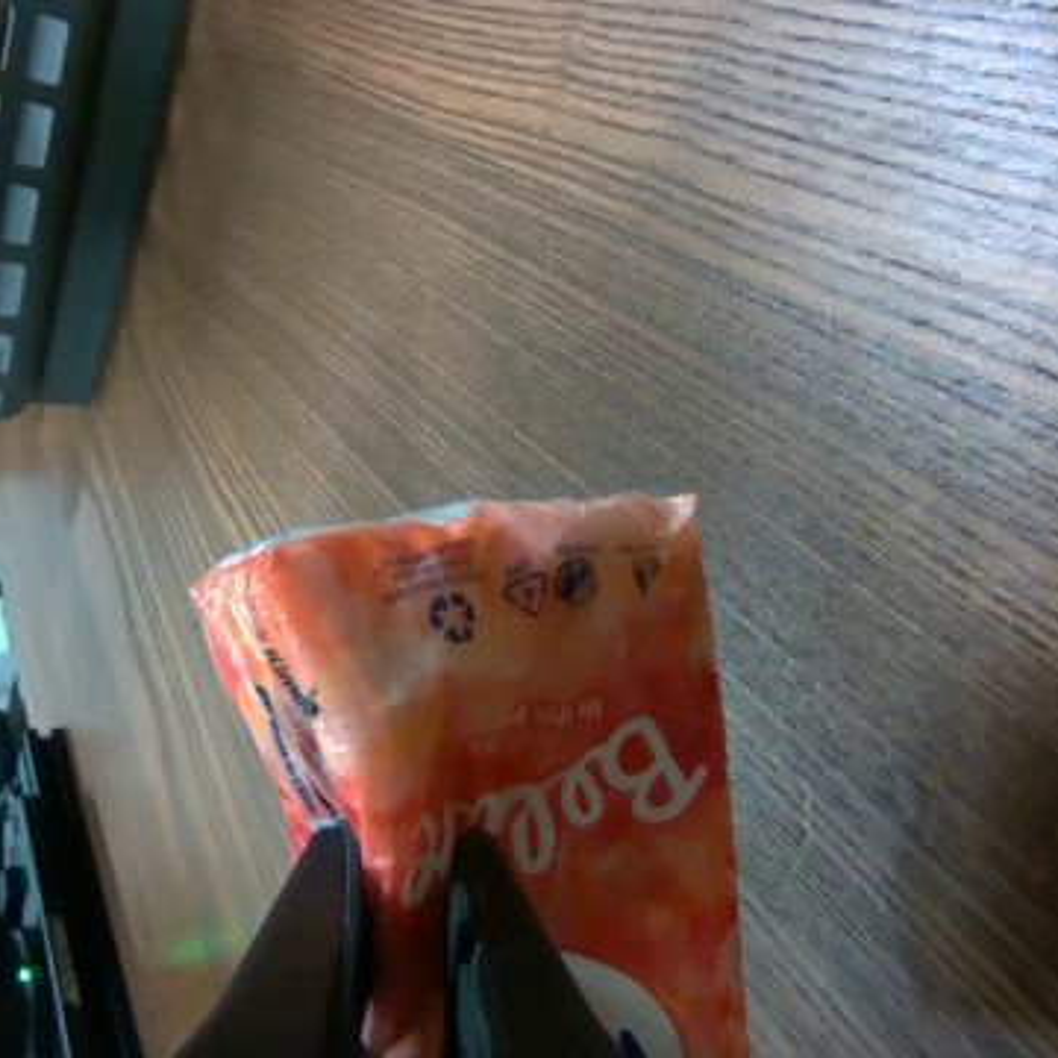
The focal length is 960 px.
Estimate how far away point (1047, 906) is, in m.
0.110
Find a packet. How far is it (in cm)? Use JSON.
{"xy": [462, 648], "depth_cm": 8.8}
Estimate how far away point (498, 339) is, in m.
0.208
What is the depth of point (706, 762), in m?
0.099
